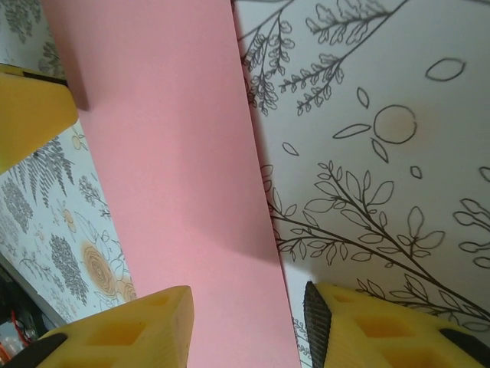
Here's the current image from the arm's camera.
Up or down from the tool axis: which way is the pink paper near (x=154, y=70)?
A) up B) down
A)
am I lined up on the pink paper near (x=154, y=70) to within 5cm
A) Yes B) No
B)
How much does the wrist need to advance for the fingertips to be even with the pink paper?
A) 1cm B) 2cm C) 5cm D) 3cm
C)
